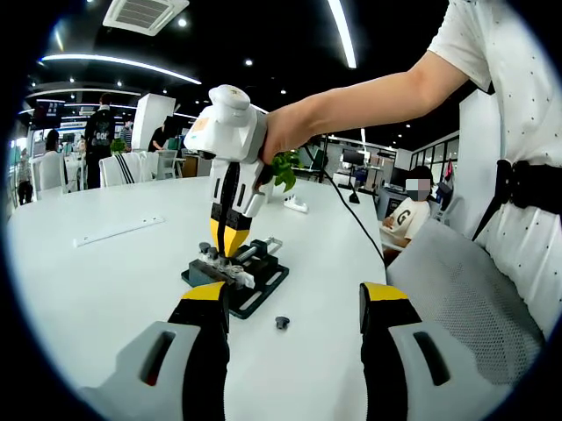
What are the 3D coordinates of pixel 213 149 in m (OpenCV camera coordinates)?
(-0.082, -0.061, 0.180)

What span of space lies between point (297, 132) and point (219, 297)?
19.8cm

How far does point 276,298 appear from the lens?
0.266 meters

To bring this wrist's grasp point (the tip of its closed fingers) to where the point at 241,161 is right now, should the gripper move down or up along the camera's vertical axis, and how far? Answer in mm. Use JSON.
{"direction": "up", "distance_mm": 111}

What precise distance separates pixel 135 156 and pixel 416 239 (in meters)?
1.321

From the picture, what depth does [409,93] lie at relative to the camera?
0.178 metres

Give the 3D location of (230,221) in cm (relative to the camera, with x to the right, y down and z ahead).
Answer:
(-7.7, 2.0, 22.9)

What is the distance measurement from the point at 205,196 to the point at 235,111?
0.694 meters

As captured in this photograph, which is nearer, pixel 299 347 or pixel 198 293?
pixel 198 293

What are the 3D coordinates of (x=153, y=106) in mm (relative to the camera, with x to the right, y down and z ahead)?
(-4074, -2956, 3776)

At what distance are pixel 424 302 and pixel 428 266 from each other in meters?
0.074

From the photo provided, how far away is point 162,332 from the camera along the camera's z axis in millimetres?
48

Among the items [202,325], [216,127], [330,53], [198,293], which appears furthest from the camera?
[330,53]

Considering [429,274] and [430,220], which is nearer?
[429,274]

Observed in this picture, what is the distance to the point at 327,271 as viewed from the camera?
0.368 m

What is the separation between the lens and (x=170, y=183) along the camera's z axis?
90.8cm

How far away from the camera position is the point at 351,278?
0.348 metres

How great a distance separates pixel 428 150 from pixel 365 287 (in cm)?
607.4

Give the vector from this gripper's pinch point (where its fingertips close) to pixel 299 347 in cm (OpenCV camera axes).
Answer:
(0.7, 11.5, 6.3)

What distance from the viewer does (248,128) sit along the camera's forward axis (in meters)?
0.189

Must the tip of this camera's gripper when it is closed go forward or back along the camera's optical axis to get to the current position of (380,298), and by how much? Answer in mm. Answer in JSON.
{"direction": "back", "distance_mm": 35}

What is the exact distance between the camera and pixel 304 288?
0.985 feet

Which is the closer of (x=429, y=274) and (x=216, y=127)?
(x=216, y=127)

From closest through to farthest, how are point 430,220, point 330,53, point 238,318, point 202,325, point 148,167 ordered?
1. point 202,325
2. point 238,318
3. point 430,220
4. point 148,167
5. point 330,53

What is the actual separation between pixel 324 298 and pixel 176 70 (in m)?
4.734

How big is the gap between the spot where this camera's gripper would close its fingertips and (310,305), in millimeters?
176

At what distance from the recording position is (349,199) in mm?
1218
